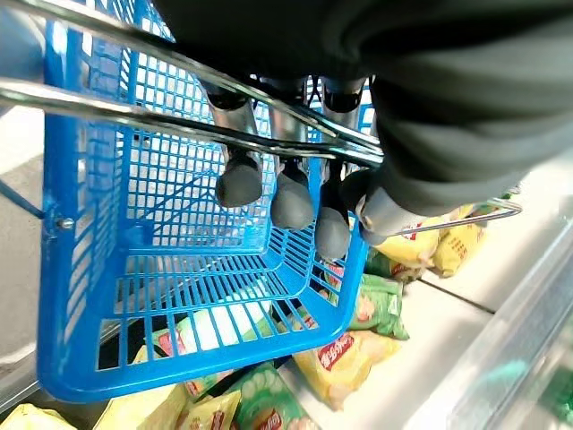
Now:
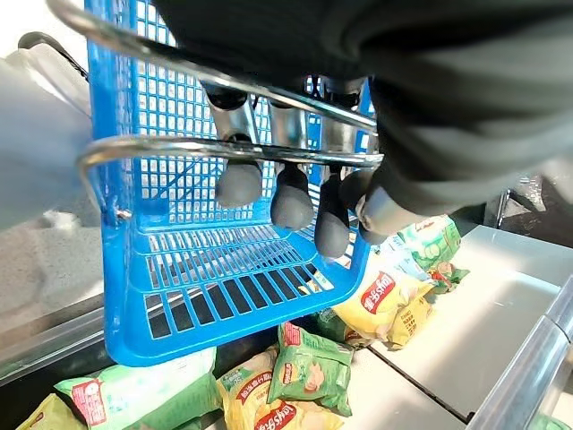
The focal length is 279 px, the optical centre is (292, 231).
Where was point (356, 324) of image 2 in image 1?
[398, 255]
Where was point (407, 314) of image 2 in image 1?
[455, 240]
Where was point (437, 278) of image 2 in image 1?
hidden
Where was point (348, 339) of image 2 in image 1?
[395, 273]
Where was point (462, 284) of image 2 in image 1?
[514, 199]
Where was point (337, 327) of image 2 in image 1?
[382, 264]
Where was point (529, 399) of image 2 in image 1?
out of view
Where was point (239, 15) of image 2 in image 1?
on the gripper
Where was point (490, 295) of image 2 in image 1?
[549, 207]
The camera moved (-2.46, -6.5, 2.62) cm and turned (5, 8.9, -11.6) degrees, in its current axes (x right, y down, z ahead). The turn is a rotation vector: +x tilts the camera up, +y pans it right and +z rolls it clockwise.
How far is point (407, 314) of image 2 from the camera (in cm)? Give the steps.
Match in image 1: (455, 240)
Lens distortion: small
Without the rotation = (455, 240) rotated by (-5, -8.9, 11.6) degrees = (396, 289)
Parallax in y = 289 − 314 = -25 px
Pixels from centre = 289 − 231 = 58 px
Depth = (focal length × move down − pixels from centre × move ahead) ÷ parallax = (279 × (-6.5) − 58 × 2.62) ÷ (-25) = (-1813.5 − 151.96) ÷ (-25) = -1965.46 ÷ (-25) = 78.6 cm
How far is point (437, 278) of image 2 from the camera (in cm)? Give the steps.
Match in image 1: hidden, so can't triangulate
Depth ≈ 85.9 cm
